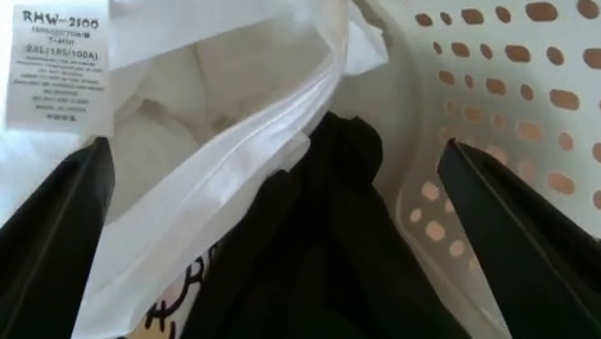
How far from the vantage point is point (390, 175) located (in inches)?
20.41

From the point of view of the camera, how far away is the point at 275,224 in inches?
13.25

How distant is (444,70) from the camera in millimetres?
473

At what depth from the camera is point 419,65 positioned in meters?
0.50

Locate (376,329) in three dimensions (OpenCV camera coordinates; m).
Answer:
(0.044, 0.094, 0.269)

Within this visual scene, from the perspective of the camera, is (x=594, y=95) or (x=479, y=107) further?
(x=479, y=107)

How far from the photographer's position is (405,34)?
473 mm

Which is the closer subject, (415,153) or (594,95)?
(594,95)

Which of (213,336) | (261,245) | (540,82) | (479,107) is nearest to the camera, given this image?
(213,336)

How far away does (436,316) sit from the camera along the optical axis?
0.928ft

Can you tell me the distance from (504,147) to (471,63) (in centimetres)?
8.3

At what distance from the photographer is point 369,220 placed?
0.37 m

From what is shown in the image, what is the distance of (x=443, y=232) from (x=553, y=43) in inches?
7.33

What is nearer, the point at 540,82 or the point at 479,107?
the point at 540,82

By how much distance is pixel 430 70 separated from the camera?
1.608 feet

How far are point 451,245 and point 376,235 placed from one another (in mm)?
118

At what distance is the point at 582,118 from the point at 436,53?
150 millimetres

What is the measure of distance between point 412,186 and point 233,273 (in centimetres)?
27.8

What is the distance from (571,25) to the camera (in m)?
0.33

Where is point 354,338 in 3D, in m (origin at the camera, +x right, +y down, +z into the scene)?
(0.030, 0.096, 0.260)

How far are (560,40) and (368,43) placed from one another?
0.15 metres

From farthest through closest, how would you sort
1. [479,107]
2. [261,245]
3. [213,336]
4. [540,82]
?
[479,107]
[540,82]
[261,245]
[213,336]

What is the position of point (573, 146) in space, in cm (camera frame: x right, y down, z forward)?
(20.8, -1.7, 37.2)
